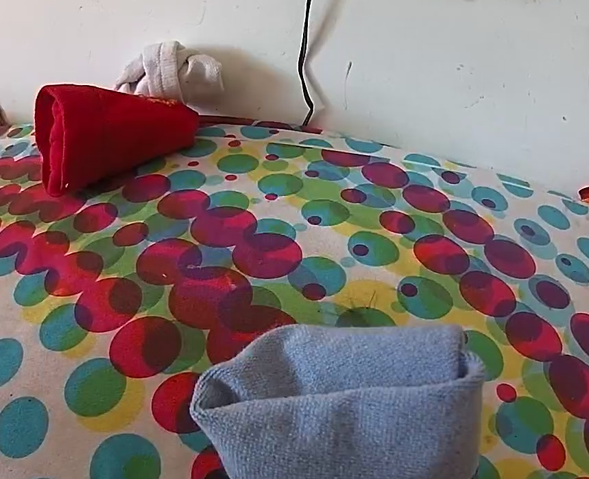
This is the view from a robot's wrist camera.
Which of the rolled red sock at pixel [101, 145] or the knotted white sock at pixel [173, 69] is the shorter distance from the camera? The rolled red sock
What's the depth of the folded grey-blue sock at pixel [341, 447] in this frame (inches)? 2.4 inches
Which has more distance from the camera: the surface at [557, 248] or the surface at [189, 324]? The surface at [557, 248]
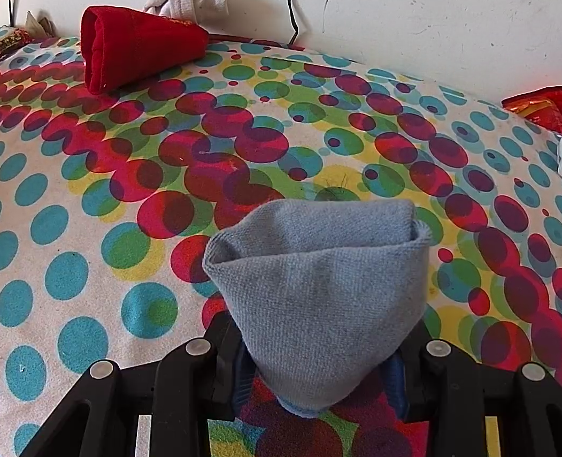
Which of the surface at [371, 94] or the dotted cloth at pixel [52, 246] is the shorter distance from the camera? The dotted cloth at pixel [52, 246]
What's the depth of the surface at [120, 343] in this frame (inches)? 4.5 inches
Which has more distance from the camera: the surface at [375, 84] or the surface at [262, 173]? The surface at [375, 84]
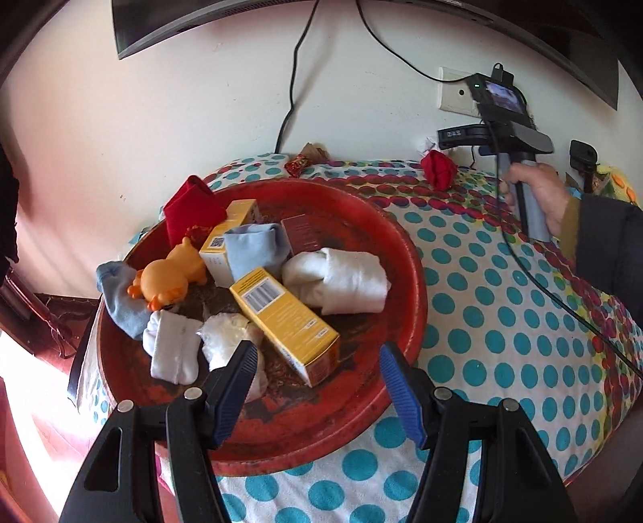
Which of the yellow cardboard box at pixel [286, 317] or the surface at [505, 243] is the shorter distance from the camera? The yellow cardboard box at pixel [286, 317]
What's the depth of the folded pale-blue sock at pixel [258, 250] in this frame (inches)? 7.5 inches
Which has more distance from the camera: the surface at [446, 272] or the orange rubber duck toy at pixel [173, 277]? The surface at [446, 272]
